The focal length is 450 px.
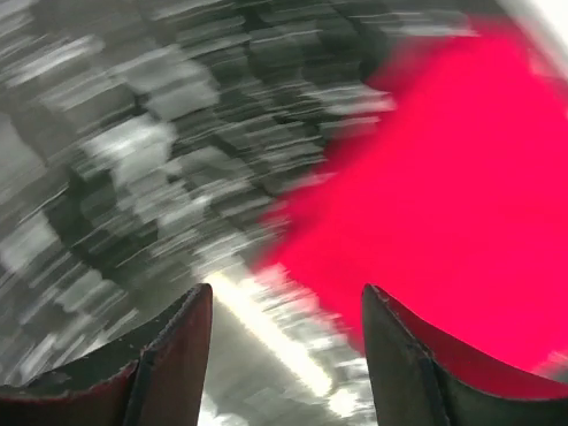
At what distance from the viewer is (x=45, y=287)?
36.9 centimetres

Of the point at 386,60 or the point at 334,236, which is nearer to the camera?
the point at 386,60

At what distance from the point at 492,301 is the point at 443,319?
0.039m

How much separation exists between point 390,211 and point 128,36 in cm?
22.3

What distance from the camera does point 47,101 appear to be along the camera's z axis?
338 mm

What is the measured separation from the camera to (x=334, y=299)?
0.344 meters

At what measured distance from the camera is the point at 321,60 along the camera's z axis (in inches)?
12.23

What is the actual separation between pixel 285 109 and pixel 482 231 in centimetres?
16.6

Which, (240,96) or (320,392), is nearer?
(240,96)

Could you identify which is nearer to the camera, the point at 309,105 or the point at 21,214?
the point at 309,105

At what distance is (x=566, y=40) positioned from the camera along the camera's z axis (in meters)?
0.292

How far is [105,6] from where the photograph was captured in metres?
0.320

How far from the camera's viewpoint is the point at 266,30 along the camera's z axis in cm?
31.1

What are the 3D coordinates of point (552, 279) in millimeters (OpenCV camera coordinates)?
(197, 48, 323)

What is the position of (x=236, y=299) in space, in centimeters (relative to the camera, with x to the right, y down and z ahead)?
(-3.7, 6.9, 35.3)

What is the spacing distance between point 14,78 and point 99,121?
7.0 cm

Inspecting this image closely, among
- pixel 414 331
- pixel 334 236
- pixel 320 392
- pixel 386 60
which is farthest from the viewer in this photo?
pixel 320 392

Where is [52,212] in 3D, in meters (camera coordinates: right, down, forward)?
(-0.182, 0.000, 0.355)

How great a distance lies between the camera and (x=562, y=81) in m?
0.296

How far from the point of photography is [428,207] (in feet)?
1.056

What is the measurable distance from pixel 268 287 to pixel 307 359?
6.9cm

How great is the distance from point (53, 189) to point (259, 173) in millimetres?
162

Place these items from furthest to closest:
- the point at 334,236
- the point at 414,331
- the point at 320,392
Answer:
the point at 320,392 → the point at 334,236 → the point at 414,331
